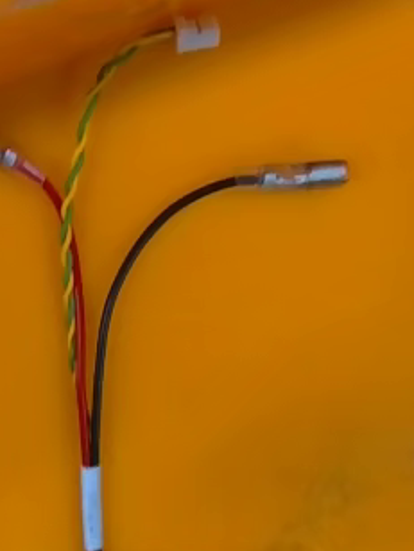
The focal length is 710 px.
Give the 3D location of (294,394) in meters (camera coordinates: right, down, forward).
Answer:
(0.020, 0.028, 0.164)

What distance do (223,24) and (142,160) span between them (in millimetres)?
30

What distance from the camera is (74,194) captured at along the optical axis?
0.142m

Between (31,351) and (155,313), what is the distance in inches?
1.11

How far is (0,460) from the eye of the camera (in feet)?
0.512

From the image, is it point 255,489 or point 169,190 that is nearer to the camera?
point 169,190

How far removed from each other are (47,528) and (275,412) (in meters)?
0.061

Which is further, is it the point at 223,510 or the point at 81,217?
the point at 223,510

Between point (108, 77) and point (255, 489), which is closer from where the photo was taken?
point (108, 77)

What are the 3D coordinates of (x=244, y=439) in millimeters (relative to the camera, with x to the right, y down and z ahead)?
(9, 39, 165)

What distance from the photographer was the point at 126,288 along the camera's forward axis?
151mm

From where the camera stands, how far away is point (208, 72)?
0.143 meters

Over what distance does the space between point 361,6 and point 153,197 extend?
2.12 inches

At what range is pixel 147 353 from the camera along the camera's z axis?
155 mm

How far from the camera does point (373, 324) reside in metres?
0.162

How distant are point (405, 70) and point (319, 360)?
0.063 meters

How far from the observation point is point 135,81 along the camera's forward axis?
0.462ft

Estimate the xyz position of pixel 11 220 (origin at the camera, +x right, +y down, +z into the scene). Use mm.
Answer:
(-40, -11, 143)

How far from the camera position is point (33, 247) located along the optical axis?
0.145m

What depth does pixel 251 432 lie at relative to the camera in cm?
16.4
